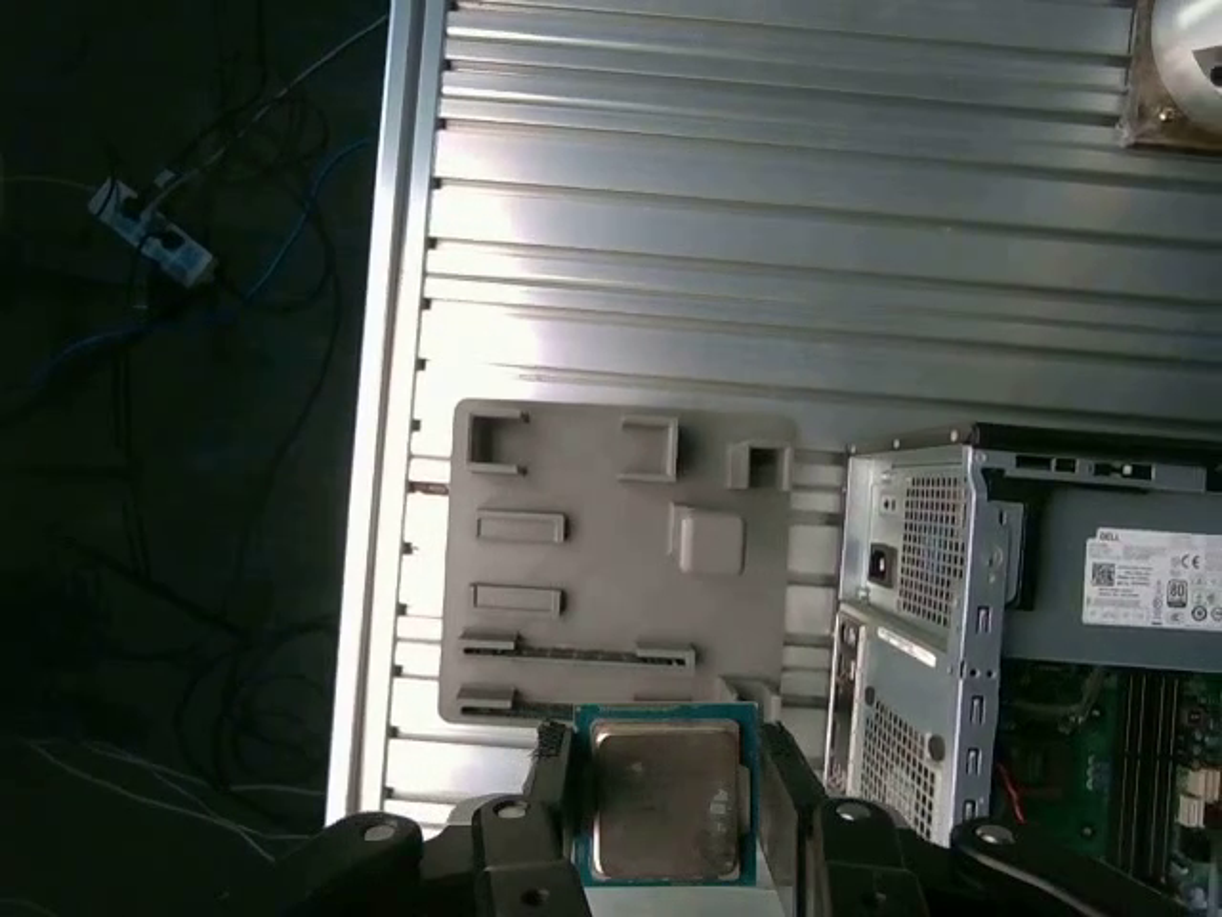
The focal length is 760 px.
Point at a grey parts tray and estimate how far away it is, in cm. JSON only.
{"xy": [617, 545], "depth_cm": 48.1}
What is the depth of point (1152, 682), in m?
0.469
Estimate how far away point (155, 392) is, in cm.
132.0
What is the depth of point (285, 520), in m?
1.324
